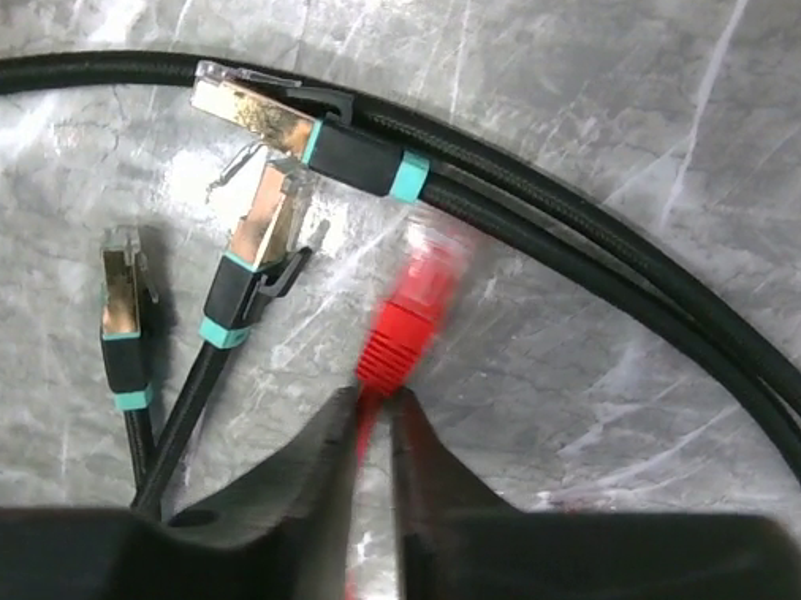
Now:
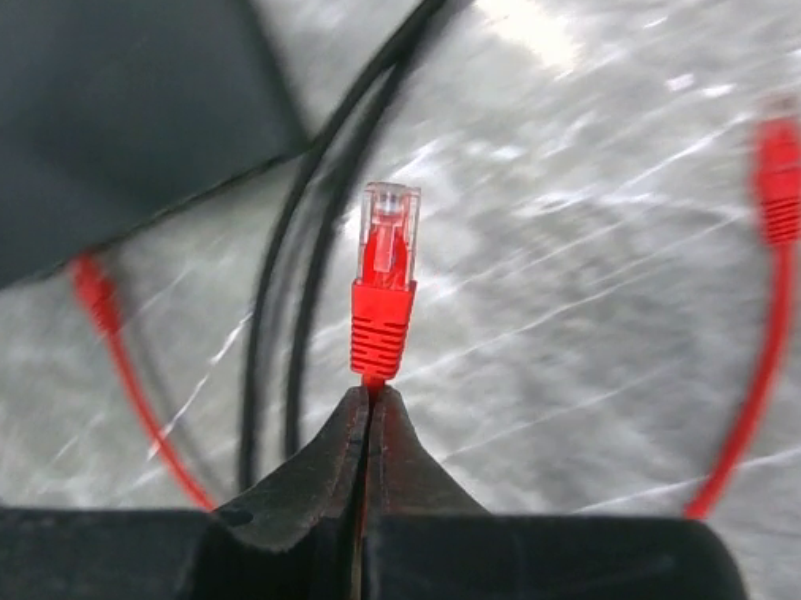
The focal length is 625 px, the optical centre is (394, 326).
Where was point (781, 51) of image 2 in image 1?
[543, 452]
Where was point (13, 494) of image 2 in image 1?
out of view
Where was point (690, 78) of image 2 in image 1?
hidden
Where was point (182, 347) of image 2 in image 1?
out of view
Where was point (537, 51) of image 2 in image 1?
hidden
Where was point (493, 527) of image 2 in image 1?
on the gripper
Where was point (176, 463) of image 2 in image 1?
out of view
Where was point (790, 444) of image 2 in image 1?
out of view
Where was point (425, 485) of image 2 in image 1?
on the gripper
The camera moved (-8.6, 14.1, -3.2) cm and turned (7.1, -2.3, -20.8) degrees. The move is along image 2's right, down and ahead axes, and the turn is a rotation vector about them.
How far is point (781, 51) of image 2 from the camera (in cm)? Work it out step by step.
Match in image 1: (543, 452)
Lens distortion: small
With the camera's turn undone = (543, 452) rotated by (-7.1, 2.3, 20.8) degrees = (504, 587)
Disparity in y = 587 - 51 = 536 px
Pixels from centre = 587 - 326 = 261 px
Depth = (focal length × move down - pixels from centre × move ahead) / disparity = (625 × 14.1 - 261 × (-3.2)) / 536 = (8812.5 - (-835.2)) / 536 = 9647.7 / 536 = 18.0 cm
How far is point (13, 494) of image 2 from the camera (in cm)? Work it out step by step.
Match in image 1: out of view, so can't triangulate
Estimated depth ≈ 33.4 cm
